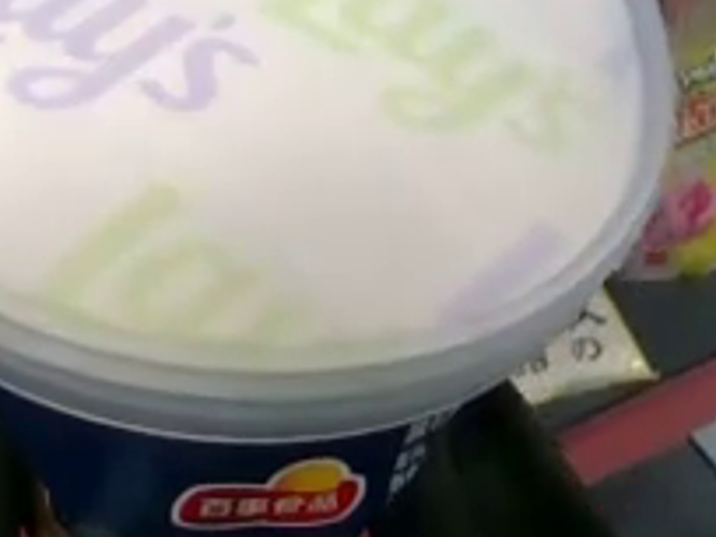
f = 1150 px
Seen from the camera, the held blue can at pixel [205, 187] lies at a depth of 0.071 m.
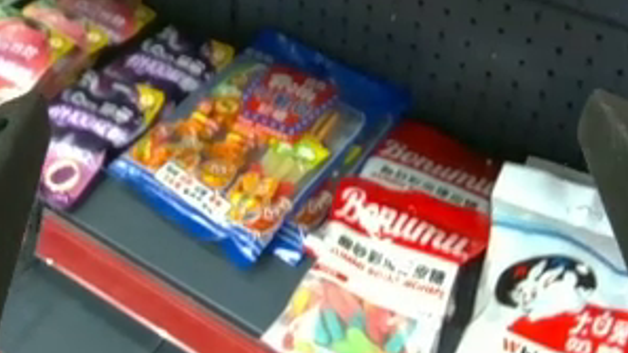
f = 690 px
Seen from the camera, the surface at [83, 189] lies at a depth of 0.605 m.
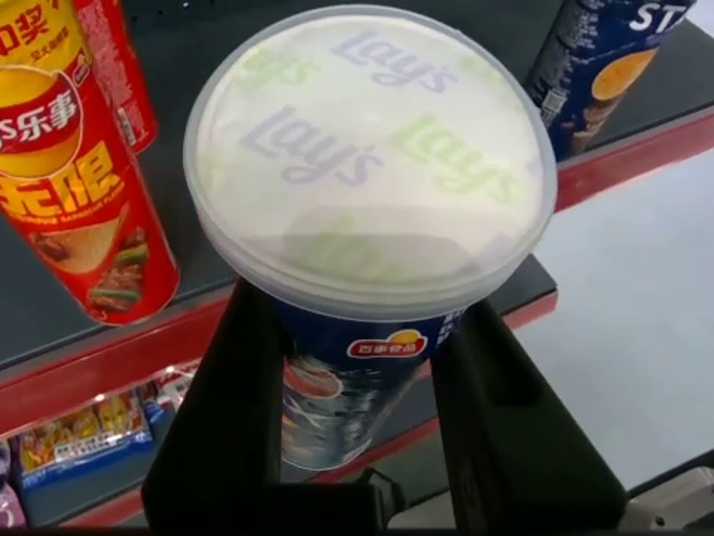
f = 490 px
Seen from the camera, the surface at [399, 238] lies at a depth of 0.072 m.
